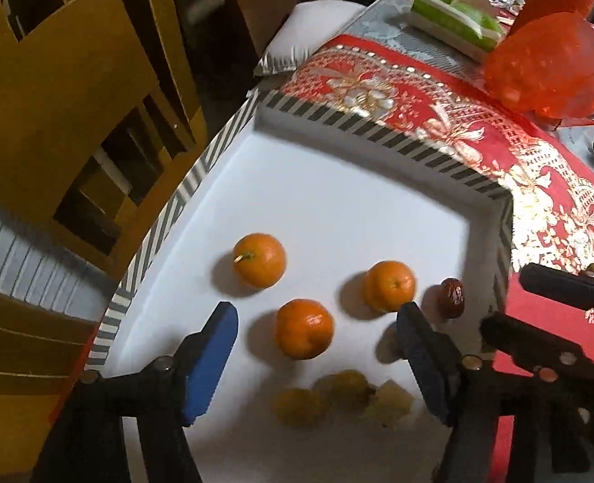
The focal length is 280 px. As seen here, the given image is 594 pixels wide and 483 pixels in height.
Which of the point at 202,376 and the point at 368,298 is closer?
the point at 202,376

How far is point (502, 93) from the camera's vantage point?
0.816ft

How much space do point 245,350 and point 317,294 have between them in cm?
5.8

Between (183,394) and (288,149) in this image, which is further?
(288,149)

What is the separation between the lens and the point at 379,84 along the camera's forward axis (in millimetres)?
258

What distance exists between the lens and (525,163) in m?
0.228

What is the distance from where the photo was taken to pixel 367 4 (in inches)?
24.20

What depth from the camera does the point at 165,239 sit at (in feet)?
0.560

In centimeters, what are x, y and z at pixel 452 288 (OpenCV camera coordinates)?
(10.1, 3.2, 16.1)

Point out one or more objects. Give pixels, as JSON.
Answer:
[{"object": "red plastic bag", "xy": [553, 67]}]

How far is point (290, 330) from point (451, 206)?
15.9 cm

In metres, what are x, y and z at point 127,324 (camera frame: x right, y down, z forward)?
(-0.113, 0.055, 0.157)

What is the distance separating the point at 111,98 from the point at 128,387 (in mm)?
505

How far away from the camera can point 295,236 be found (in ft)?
0.625

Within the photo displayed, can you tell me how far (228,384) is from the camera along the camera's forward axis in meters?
0.155

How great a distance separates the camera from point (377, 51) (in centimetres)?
28.5

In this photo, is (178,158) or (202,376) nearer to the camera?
(202,376)

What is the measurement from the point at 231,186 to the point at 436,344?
17.4 centimetres
